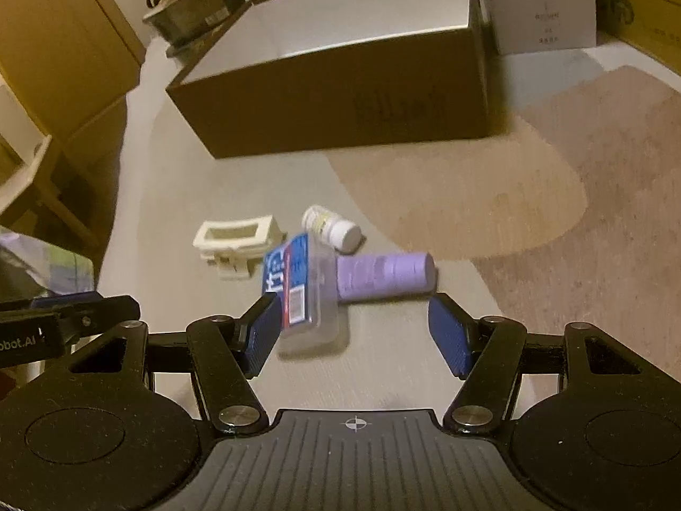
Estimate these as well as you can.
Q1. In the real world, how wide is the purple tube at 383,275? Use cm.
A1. 3.3 centimeters.

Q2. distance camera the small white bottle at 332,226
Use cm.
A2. 32.3 centimeters.

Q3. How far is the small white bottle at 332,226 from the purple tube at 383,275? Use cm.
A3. 6.7 centimeters.

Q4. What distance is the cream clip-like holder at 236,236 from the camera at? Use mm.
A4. 359 millimeters.

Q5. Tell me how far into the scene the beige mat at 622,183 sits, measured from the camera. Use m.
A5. 0.281 meters.

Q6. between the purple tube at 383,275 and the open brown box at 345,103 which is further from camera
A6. The open brown box.

